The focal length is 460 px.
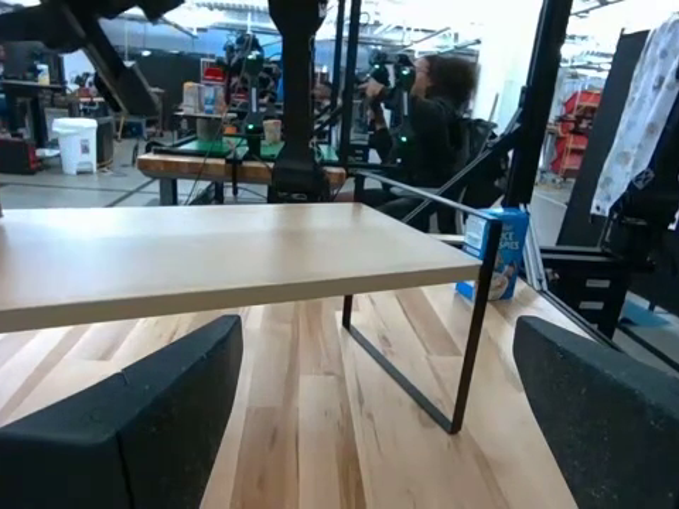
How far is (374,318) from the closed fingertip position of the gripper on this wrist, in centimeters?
46.3

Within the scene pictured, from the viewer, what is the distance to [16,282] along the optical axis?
0.759ft

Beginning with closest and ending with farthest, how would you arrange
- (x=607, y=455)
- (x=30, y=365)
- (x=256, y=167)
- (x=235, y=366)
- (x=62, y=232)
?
(x=607, y=455) < (x=235, y=366) < (x=62, y=232) < (x=30, y=365) < (x=256, y=167)

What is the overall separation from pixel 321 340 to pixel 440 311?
17.7 centimetres

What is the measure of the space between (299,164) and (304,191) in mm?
45

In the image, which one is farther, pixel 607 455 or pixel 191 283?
pixel 191 283

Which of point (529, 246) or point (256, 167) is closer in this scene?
point (529, 246)

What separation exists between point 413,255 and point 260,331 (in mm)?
248

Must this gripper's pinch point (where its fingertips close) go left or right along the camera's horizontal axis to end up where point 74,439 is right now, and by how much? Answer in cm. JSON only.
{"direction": "left", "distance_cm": 4.1}

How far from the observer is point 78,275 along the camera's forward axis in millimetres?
246

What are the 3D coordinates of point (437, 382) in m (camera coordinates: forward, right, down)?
(0.445, 0.096, 0.125)

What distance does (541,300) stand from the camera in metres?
0.667

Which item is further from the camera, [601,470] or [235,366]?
[235,366]

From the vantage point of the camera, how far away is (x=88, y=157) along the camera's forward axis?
138.67 inches

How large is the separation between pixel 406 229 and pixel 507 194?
1.346ft

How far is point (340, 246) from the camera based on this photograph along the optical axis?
0.338 m

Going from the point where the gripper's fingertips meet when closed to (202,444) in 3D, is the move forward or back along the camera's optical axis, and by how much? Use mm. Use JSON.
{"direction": "back", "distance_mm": 25}

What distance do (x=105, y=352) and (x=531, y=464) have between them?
393mm

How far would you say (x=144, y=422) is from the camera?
6.4cm

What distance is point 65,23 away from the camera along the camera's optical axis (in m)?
0.290

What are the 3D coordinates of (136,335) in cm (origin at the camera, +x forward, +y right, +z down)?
(47.6, -21.2, 8.5)

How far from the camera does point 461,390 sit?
361mm

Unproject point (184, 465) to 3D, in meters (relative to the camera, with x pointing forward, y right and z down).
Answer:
(0.077, -0.026, 0.036)

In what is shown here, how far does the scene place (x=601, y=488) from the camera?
0.076m

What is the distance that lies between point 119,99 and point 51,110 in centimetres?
414.8

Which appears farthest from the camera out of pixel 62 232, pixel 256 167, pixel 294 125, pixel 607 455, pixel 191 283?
pixel 256 167

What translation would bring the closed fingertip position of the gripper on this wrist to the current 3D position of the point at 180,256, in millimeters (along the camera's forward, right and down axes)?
(179, -111, -19)
